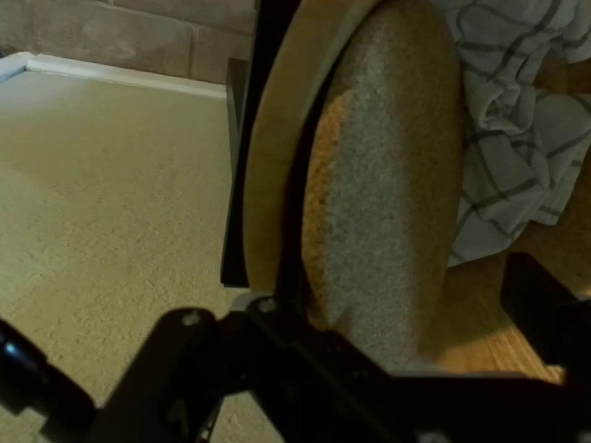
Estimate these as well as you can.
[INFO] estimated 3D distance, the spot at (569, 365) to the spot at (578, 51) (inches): 8
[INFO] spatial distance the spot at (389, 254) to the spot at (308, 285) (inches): 2
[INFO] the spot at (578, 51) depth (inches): 9
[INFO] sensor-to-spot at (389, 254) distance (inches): 8
